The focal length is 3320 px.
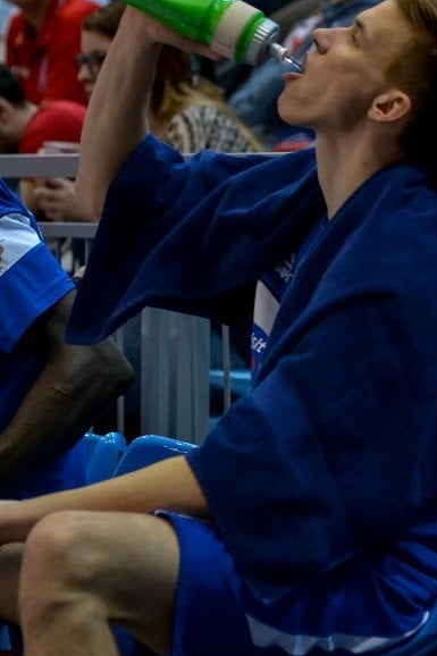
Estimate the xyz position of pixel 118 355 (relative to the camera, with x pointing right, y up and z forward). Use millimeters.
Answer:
(-152, -42, 5055)

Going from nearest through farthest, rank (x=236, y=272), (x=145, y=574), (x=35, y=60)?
(x=145, y=574) → (x=236, y=272) → (x=35, y=60)

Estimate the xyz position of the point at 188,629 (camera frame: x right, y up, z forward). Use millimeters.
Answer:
(-36, -368, 4056)

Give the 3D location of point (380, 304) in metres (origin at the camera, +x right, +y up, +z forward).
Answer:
(0.20, 0.03, 4.16)

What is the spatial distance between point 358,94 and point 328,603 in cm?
73

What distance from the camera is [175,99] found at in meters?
8.24

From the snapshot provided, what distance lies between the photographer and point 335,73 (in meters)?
4.53

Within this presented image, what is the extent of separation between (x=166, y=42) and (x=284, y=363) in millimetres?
955

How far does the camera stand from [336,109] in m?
4.50

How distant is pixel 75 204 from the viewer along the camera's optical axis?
301 inches

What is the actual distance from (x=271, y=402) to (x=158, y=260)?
0.77 m

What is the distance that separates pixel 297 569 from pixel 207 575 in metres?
0.11

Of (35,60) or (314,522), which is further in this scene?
(35,60)

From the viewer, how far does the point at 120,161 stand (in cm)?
498

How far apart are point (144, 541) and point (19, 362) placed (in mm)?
1204

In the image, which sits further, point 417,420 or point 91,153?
point 91,153

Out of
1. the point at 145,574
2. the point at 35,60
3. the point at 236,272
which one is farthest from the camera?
the point at 35,60

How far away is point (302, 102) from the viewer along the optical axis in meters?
4.54

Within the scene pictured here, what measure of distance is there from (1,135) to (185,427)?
3166 millimetres

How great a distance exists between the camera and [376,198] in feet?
14.4

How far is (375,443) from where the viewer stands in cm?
411

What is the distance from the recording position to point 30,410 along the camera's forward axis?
194 inches
